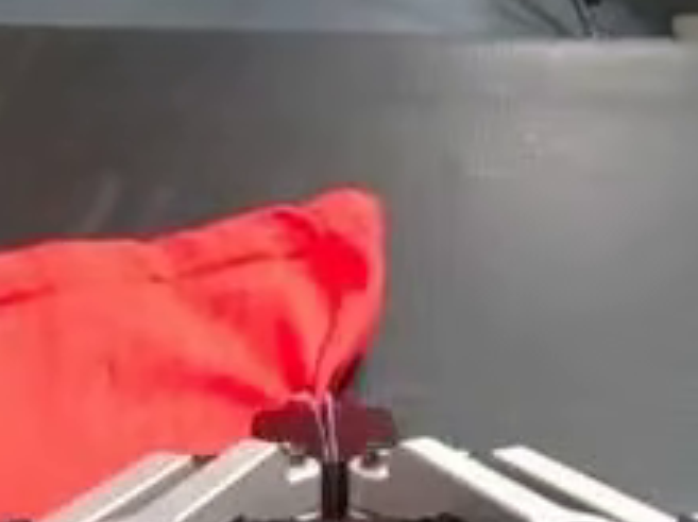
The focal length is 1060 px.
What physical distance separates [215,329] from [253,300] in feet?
0.043

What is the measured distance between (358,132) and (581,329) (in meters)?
0.099

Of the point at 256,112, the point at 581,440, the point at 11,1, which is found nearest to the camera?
the point at 581,440

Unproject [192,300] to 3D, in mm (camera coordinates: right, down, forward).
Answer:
(-36, 9, 242)

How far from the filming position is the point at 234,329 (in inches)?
9.92

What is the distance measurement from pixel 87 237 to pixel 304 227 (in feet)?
0.205

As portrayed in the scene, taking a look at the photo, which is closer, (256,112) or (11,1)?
(256,112)

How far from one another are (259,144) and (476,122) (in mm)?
65

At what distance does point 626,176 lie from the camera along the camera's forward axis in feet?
0.969

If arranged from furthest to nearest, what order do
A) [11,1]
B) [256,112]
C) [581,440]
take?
[11,1], [256,112], [581,440]

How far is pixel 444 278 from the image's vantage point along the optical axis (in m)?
0.264

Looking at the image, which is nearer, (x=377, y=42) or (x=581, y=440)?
(x=581, y=440)

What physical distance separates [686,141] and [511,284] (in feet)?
0.274

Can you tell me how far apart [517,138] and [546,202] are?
31 millimetres

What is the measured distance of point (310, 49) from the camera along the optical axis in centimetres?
35.4

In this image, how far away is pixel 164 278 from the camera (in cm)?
24.7

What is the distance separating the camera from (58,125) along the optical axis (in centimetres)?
32.0

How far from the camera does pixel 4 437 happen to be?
0.244 m

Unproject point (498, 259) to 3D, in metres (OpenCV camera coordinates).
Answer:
(0.037, -0.001, 0.269)

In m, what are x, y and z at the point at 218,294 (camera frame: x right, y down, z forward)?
(-0.030, 0.007, 0.243)

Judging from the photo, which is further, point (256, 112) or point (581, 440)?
point (256, 112)

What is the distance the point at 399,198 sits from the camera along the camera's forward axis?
11.40 inches

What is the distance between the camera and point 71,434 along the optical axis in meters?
0.244
